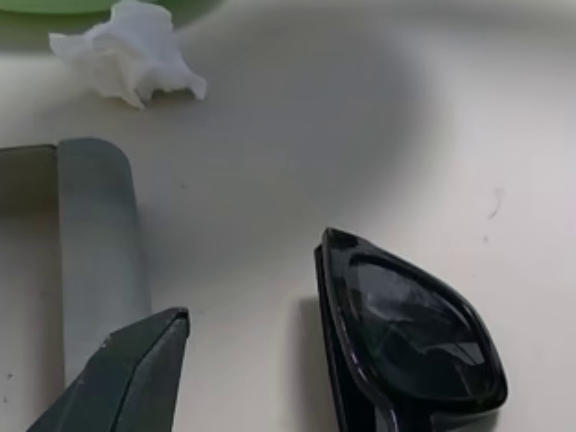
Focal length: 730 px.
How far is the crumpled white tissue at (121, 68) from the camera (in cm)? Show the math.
Real size ≈ 4.0 cm
Opposite edges: (88, 84), (178, 42)
Size in pixels = √((178 − 88)² + (84 − 42)²) = 99 px
Distance = focal length × real size ÷ size in pixels = 730 × 4.0 ÷ 99 = 29.5 cm
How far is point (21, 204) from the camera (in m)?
0.240
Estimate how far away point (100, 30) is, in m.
0.278
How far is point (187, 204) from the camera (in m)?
0.257
